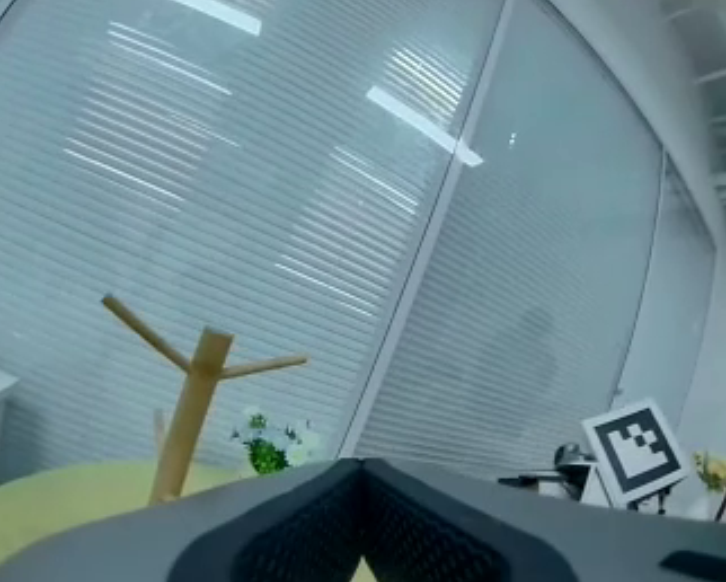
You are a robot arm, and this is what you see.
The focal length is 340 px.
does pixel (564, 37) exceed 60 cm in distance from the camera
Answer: yes
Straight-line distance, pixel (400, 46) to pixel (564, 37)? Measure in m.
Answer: Around 0.754 m.
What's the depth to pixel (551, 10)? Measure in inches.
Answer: Somewhere near 36.9 in.
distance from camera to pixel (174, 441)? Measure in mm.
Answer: I'd estimate 204 mm.
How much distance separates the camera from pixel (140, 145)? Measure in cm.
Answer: About 55.2 cm.
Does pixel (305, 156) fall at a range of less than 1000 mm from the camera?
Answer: yes
